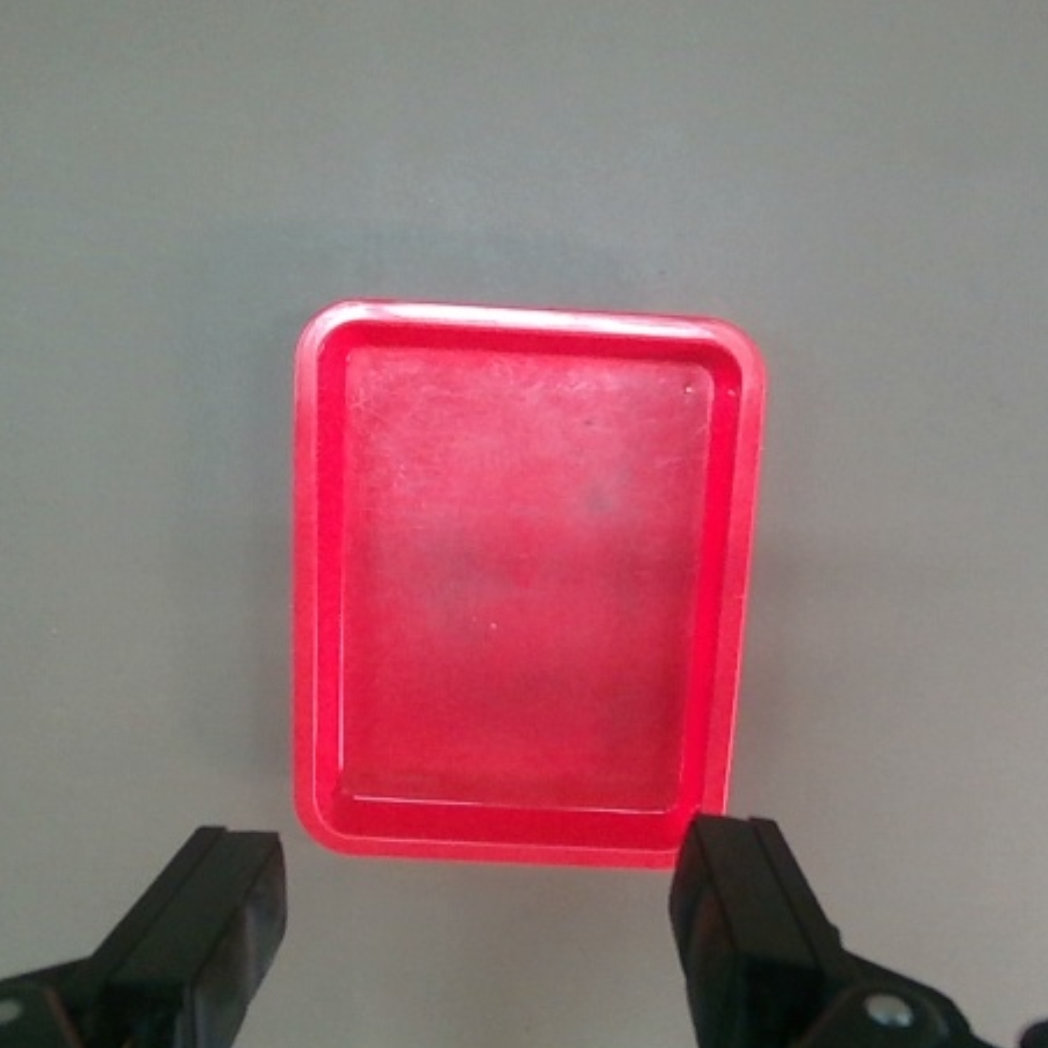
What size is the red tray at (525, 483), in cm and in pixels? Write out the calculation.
Actual span ≈ 32.9 cm
Edges: (505, 858), (533, 312)
Span in pixels = √((533 - 505)² + (858 - 312)²) = 547 px
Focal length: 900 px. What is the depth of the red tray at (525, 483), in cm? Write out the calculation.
Distance = focal length × actual span / span in pixels = 900 × 32.9 / 547 = 54.1 cm
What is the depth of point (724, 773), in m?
0.553
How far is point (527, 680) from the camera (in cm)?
56.2
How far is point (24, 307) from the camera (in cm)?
52.4
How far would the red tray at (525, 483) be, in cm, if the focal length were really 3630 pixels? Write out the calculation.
Distance = focal length × actual span / span in pixels = 3630 × 32.9 / 547 = 218.3 cm
